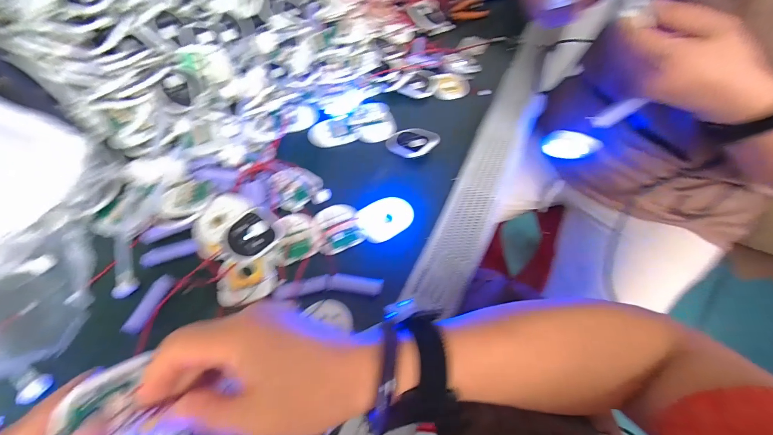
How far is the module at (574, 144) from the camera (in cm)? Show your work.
Edges: (541, 141), (600, 147)
True size ≈ 8.0 cm
Size in pixels = √((600 − 541)² + (147 − 141)²) = 59 px
Focal length ≈ 330 px
Depth = focal length × true size ÷ size in pixels = 330 × 8.0 ÷ 59 = 44.7 cm
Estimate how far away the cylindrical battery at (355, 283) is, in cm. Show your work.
Edges: (328, 280), (382, 288)
True size ≈ 5.5 cm
Size in pixels = √((382 − 328)² + (288 − 280)²) = 55 px
Depth = focal length × true size ÷ size in pixels = 330 × 5.5 ÷ 55 = 33.0 cm
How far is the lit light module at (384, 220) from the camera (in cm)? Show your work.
Edges: (361, 232), (410, 204)
True size ≈ 6.5 cm
Size in pixels = √((410 − 361)² + (232 − 204)²) = 56 px
Depth = focal length × true size ÷ size in pixels = 330 × 6.5 ÷ 56 = 38.3 cm
